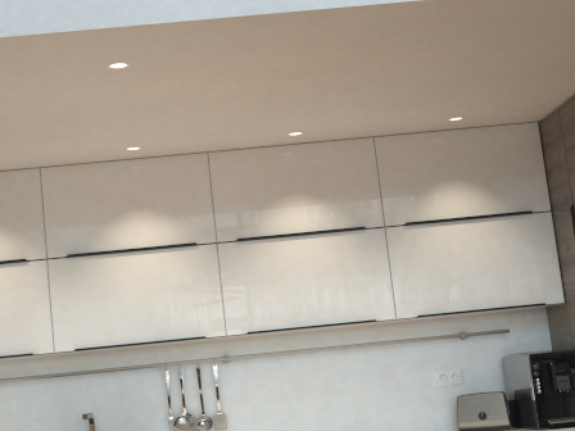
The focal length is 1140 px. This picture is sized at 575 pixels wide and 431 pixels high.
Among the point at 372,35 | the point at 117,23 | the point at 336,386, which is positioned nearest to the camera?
the point at 117,23

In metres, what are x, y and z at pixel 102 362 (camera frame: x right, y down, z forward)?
(-0.97, 0.77, 5.91)

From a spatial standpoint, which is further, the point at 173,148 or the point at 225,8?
the point at 173,148

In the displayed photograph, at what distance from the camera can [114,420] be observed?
5.87 meters

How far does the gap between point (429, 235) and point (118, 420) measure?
1.86 meters

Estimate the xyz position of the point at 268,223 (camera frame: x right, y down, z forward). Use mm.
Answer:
(-96, 42, 5792)

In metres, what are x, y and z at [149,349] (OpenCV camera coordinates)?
(-0.73, 0.71, 5.95)

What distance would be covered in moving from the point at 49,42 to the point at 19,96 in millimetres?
662

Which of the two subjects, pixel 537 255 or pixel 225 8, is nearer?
pixel 225 8

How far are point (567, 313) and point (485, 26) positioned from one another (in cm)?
213

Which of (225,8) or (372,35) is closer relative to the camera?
(225,8)

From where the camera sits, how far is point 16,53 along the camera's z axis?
3.88 meters

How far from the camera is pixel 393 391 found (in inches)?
238

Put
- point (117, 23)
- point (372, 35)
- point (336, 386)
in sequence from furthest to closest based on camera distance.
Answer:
1. point (336, 386)
2. point (372, 35)
3. point (117, 23)

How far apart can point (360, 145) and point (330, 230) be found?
47 cm

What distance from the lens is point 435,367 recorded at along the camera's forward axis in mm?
6078

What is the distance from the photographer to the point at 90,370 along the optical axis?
5.90 meters

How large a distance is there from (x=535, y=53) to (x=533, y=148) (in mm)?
1363

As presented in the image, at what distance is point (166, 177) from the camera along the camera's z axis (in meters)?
5.78

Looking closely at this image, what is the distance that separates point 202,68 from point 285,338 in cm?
211

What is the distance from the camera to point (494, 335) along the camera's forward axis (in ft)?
20.1

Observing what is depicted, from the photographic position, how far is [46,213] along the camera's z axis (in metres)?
5.69

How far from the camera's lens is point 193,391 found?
594 cm
